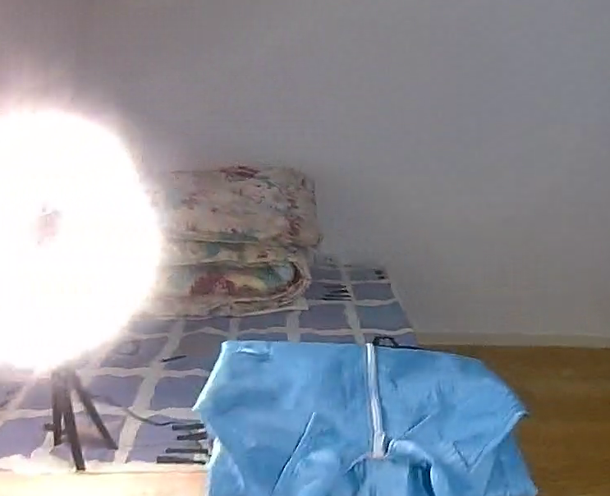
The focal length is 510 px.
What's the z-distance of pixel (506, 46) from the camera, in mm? 1508 mm
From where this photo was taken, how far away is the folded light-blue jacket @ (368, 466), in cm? 43.6 cm
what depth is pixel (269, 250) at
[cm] 118.7 cm
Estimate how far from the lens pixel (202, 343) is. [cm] 109.6 cm
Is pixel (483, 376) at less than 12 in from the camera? no
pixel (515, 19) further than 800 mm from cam yes
